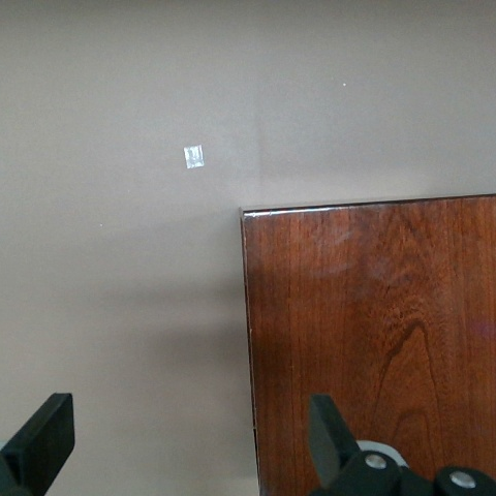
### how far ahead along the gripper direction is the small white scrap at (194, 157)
About 41.4 cm.

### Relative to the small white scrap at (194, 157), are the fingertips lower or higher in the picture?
Lower.

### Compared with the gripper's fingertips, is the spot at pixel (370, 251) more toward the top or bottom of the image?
Top.

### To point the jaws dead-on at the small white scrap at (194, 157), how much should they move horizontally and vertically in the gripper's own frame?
Left 2.2 cm, up 16.0 cm.

